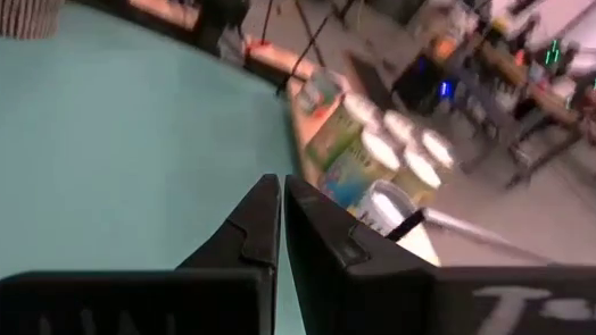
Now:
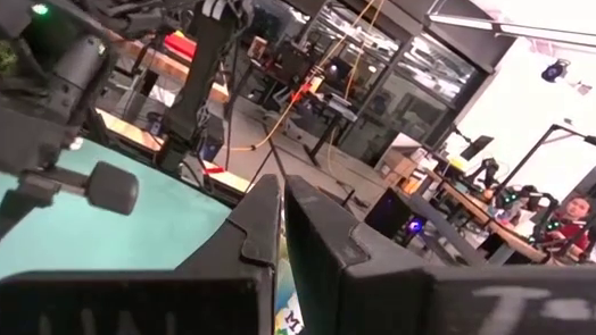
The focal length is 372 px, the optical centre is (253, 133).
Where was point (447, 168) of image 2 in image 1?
[488, 26]
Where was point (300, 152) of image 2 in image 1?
[329, 13]
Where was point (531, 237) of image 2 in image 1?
[568, 97]
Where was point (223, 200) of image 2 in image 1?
[270, 78]
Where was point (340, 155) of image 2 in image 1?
[371, 12]
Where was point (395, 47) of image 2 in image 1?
out of view
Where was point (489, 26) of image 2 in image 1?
out of view
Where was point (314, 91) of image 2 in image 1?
out of view
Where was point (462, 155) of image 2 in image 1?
[508, 8]
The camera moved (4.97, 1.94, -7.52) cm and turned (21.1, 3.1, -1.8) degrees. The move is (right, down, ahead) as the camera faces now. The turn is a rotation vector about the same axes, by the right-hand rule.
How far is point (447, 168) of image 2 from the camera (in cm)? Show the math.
In image 1: (488, 26)
Lens distortion: small
Corrected for the turn = (488, 26) rotated by (-21.1, -3.1, 1.8) degrees = (455, 174)
Disparity in x = 455 − 447 = 8 px, too small to triangulate
Depth by eye ≈ 362.3 cm
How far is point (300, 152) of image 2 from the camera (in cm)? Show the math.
In image 1: (329, 13)
Lens distortion: small
Corrected for the turn = (329, 13) rotated by (-21.1, -3.1, 1.8) degrees = (306, 156)
Disparity in x = 306 − 300 = 6 px, too small to triangulate
Depth by eye ≈ 474.2 cm
